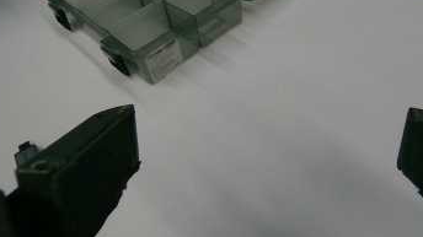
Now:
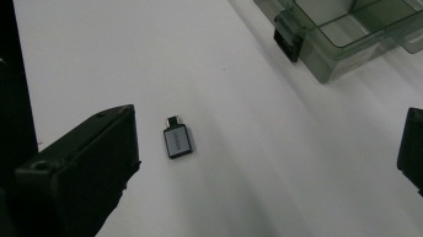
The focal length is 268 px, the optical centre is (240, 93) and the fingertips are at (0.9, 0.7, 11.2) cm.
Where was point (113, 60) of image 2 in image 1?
out of view
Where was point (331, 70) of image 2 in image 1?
[148, 71]
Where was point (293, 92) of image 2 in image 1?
[129, 97]
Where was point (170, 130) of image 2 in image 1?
[20, 152]
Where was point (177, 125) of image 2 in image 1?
[28, 147]
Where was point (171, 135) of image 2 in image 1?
[21, 156]
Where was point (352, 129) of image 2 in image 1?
[175, 108]
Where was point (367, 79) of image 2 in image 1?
[186, 72]
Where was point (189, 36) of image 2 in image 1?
[43, 82]
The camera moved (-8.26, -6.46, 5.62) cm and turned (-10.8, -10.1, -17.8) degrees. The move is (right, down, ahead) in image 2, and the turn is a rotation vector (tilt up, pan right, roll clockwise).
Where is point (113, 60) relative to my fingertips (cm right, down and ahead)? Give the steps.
Match in image 1: out of view, so can't triangulate
Estimated depth ≈ 20.3 cm
Right of the camera = (x − centre x) × depth / focal length = (113 − 240) × 20.3 / 268 = -9.6 cm
Down from the camera = (y − centre y) × depth / focal length = (60 − 93) × 20.3 / 268 = -2.5 cm
Offset = (right, down, depth) − fingertips = (-9.6, -2.5, 20.3) − (0.9, 0.7, 11.2) = (-10.5, -3.2, 9.1) cm
Between the fingers? no
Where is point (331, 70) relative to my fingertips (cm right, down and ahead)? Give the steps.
Match in image 1: (148, 71)
Lens distortion: small
Without the rotation = (148, 71) rotated by (10.8, 10.1, 17.8) degrees = (214, 1)
Shift in x = 214 − 331 = -117 px
Pixels from centre = 214 − 240 = -26 px
Depth = (focal length × move right − pixels from centre × move ahead) / shift = (268 × (-8.26) − (-26) × 5.62) / (-117) = (-2213.68 − (-146.12)) / (-117) = -2067.56 / (-117) = 17.7 cm
Right of the camera = (x − centre x) × depth / focal length = (331 − 240) × 17.7 / 268 = 6.0 cm
Down from the camera = (y − centre y) × depth / focal length = (70 − 93) × 17.7 / 268 = -1.5 cm
Offset = (right, down, depth) − fingertips = (6.0, -1.5, 17.7) − (0.9, 0.7, 11.2) = (5.1, -2.2, 6.5) cm
Between the fingers? no
